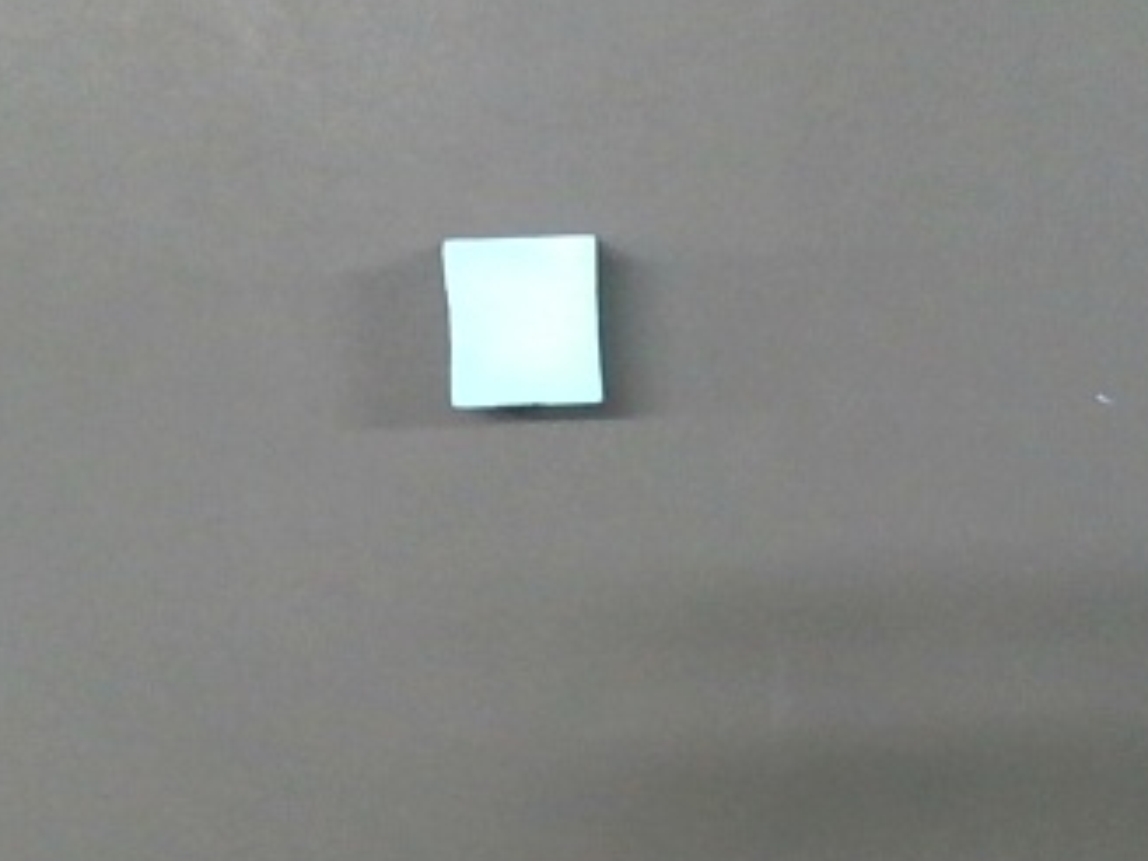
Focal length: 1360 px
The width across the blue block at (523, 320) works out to 59 mm.
